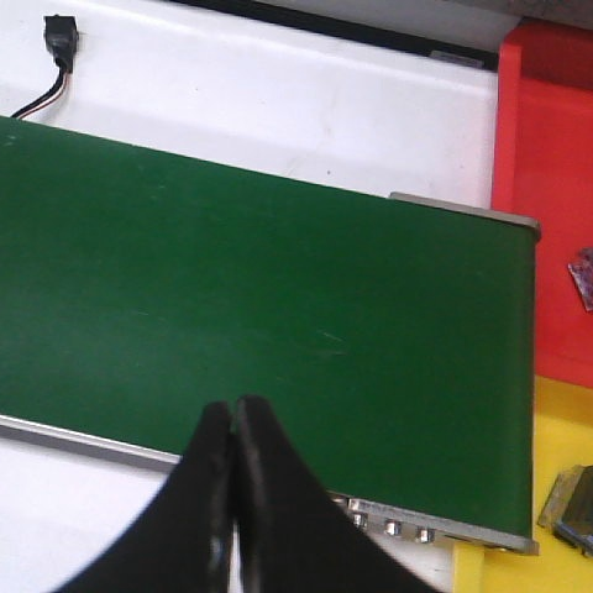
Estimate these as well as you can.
**Question:** To slide the yellow tray located at column 584, row 425 to the horizontal centre of the photo, which way should it move, right or left? Format: JSON
**Answer:** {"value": "left"}

**Question:** If a hand at the photo's centre reaches for the yellow tray located at column 584, row 425, does it go left or right? Format: JSON
**Answer:** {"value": "right"}

